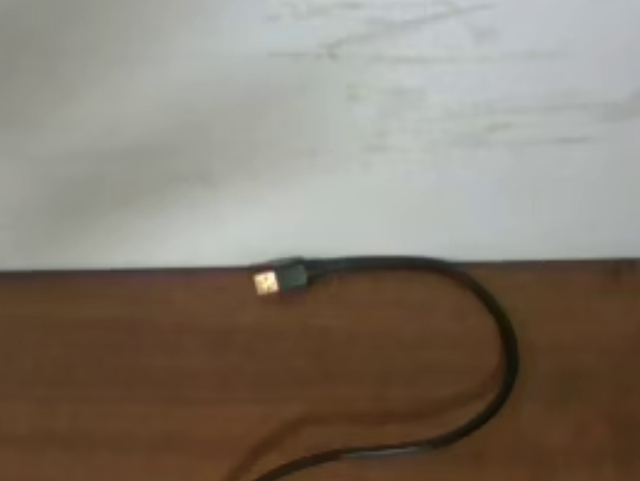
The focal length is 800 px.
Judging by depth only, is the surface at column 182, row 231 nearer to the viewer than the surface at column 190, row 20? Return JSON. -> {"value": false}
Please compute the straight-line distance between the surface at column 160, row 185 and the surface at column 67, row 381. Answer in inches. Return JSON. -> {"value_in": 5.7}
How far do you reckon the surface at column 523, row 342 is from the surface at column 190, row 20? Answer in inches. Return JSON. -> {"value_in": 9.9}
